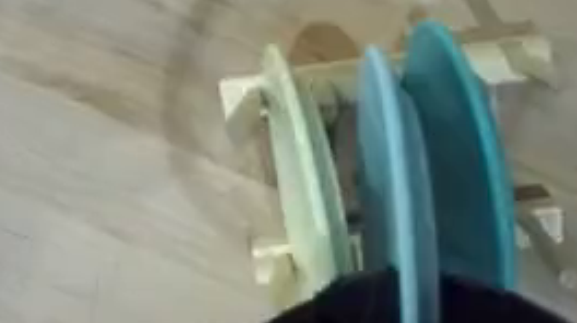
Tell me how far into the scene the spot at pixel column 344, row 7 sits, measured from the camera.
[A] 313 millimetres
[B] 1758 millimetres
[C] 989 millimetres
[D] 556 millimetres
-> [A]
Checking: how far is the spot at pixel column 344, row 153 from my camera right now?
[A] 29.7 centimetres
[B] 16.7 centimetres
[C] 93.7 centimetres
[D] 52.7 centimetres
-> [A]
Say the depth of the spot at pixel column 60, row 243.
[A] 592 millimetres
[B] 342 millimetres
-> [B]
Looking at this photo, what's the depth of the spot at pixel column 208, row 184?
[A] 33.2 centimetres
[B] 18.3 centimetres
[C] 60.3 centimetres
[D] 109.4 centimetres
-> [A]
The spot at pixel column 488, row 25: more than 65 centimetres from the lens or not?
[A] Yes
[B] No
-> [B]
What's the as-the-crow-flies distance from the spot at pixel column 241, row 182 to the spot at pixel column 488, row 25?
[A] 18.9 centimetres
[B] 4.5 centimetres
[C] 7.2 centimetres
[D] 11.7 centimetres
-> [D]
